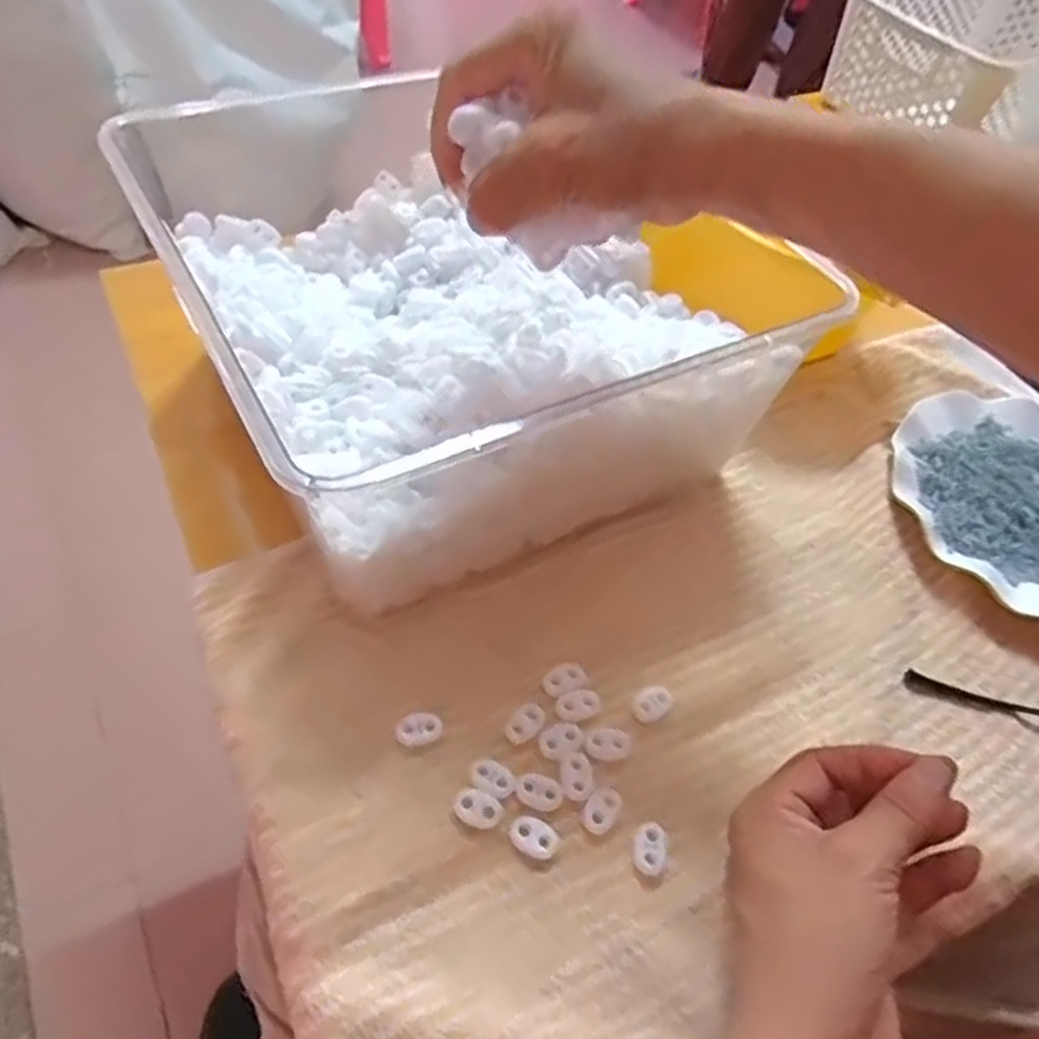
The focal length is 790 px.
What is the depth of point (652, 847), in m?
0.35
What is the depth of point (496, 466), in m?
0.38
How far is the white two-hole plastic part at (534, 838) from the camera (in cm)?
35.4
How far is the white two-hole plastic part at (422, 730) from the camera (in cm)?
37.8
